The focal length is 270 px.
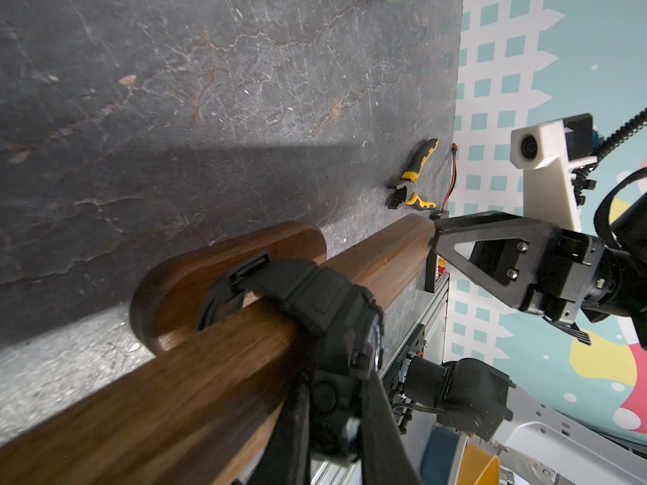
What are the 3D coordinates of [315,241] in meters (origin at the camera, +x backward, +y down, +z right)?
(-0.207, -0.001, -0.006)

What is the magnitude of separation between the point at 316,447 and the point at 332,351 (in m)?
0.02

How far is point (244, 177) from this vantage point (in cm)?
16.9

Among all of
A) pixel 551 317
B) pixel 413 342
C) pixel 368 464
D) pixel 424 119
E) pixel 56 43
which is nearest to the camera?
pixel 368 464

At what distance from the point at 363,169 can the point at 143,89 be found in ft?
0.66

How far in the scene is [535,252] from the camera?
200mm

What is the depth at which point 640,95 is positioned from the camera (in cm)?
41.1

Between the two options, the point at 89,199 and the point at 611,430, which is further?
the point at 611,430

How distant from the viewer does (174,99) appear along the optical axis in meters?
0.13

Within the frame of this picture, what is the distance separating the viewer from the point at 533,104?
0.49 metres

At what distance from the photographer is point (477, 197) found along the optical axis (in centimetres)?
59.4

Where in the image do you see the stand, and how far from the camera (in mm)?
(152, 399), 64 mm

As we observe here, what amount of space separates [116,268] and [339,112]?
193 millimetres

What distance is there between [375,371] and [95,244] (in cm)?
12.1

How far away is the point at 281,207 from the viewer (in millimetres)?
197

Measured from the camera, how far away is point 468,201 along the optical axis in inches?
23.93

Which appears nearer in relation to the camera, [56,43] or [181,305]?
[56,43]

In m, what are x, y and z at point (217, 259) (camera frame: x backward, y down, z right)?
(-0.149, 0.008, -0.056)
